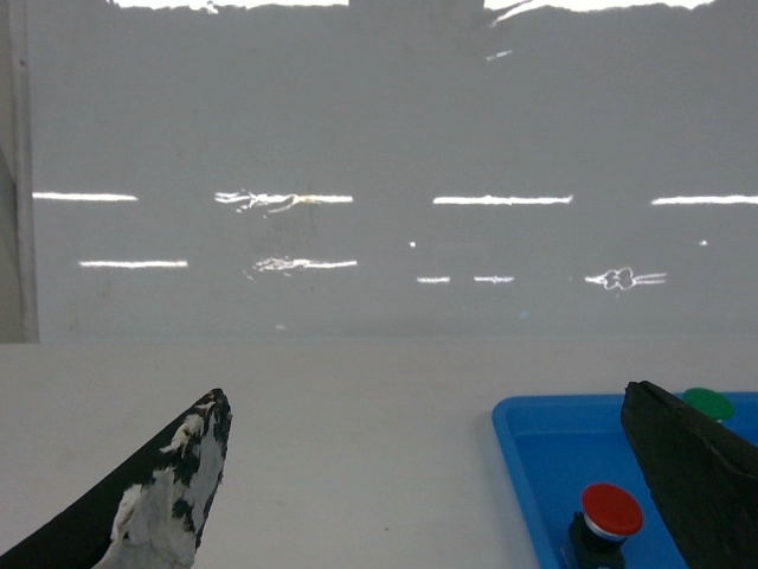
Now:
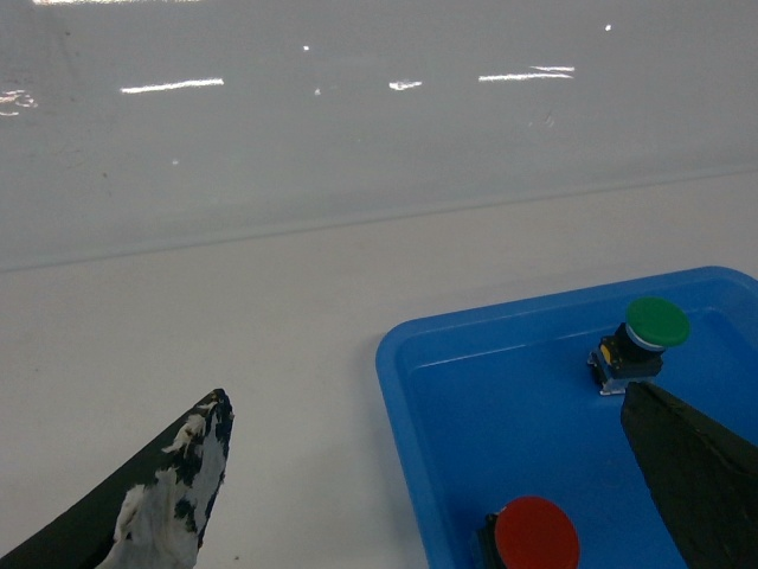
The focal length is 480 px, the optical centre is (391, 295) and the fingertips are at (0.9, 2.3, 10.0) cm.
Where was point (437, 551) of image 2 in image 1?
[541, 544]
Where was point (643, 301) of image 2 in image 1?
[695, 389]
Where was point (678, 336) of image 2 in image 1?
[723, 413]
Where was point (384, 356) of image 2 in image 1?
[498, 413]
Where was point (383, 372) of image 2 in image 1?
[498, 423]
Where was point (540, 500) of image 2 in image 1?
[612, 487]
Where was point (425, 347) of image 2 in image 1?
[528, 416]
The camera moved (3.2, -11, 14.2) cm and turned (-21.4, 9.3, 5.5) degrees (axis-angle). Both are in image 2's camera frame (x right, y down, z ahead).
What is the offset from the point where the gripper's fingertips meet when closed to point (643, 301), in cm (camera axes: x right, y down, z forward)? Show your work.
Match in image 1: (695, 389)
Lens distortion: small
Without the rotation = (695, 389) rotated by (21.4, -9.3, -5.5) degrees = (595, 183)
Disparity in y = 183 - 301 = -118 px
Pixels from centre = 183 - 295 = -112 px
Depth = (focal length · move down - pixels from centre · move ahead) / disparity = (480 · (-11) - (-112) · 14.2) / (-118) = (-5280 - (-1590.4)) / (-118) = -3689.6 / (-118) = 31.3 cm
Right of the camera ≈ 16.6 cm
Down from the camera ≈ 0.4 cm
From the fingertips = (right, down, depth) - fingertips = (16.6, 0.4, 31.3) - (0.9, 2.3, 10.0) = (15.7, -1.9, 21.3) cm
Between the fingers? no
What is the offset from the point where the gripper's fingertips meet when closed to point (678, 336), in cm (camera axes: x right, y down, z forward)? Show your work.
Match in image 1: (723, 413)
Lens distortion: small
Without the rotation = (723, 413) rotated by (21.4, -9.3, -5.5) degrees = (617, 203)
Disparity in y = 203 - 336 = -133 px
Pixels from centre = 203 - 295 = -92 px
Depth = (focal length · move down - pixels from centre · move ahead) / disparity = (480 · (-11) - (-92) · 14.2) / (-133) = (-5280 - (-1306.4)) / (-133) = -3973.6 / (-133) = 29.9 cm
Right of the camera = (x - centre x) · depth / focal length = (678 - 391) · 29.9 / 480 = 17.9 cm
Down from the camera = (y - centre y) · depth / focal length = (336 - 295) · 29.9 / 480 = 2.6 cm
From the fingertips = (right, down, depth) - fingertips = (17.9, 2.6, 29.9) - (0.9, 2.3, 10.0) = (17.0, 0.3, 19.9) cm
Between the fingers? no
